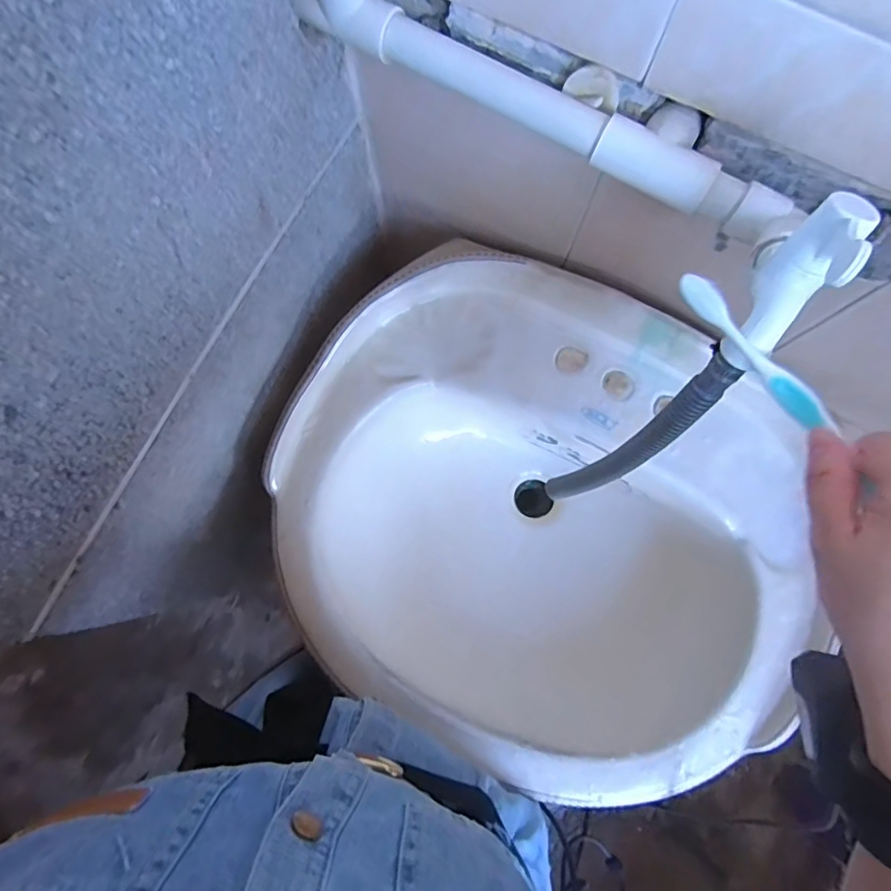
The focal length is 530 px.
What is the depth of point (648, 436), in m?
0.37
